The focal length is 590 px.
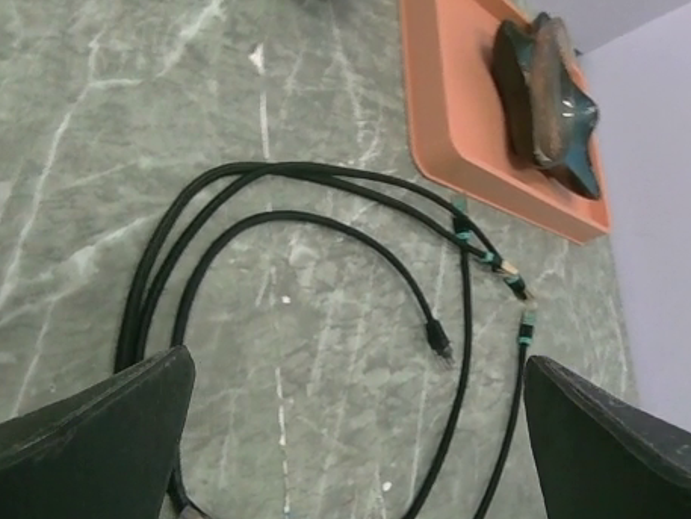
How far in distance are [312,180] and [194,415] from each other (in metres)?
0.18

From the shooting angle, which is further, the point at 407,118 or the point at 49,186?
the point at 407,118

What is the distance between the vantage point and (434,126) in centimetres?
49.3

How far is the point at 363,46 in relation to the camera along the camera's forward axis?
0.49m

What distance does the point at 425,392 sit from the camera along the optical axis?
0.44 metres

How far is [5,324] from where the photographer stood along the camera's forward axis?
254 millimetres

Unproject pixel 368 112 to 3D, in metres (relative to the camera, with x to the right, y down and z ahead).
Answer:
(0.018, -0.115, 0.474)

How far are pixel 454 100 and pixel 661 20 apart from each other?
0.50 m

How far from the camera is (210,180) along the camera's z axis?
1.137ft

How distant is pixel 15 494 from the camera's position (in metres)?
0.08

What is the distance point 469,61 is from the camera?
0.59 meters

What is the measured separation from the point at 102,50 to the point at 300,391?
0.22 m

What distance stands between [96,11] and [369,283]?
0.761 ft

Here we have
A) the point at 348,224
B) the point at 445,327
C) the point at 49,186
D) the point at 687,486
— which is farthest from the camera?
the point at 445,327

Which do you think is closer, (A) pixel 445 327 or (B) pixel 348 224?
(B) pixel 348 224

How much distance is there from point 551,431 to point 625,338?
72.8 centimetres

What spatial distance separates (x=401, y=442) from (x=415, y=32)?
0.35 metres

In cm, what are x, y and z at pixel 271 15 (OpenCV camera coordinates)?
(-5.1, -16.8, 42.2)

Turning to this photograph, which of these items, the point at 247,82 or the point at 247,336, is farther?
the point at 247,82

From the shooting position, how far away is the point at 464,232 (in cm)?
51.7

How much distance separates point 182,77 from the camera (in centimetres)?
35.4

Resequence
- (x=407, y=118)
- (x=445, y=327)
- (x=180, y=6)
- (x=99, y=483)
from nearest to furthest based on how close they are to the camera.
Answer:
(x=99, y=483) → (x=180, y=6) → (x=445, y=327) → (x=407, y=118)

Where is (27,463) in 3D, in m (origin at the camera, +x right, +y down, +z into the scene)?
(-0.044, 0.028, 0.082)
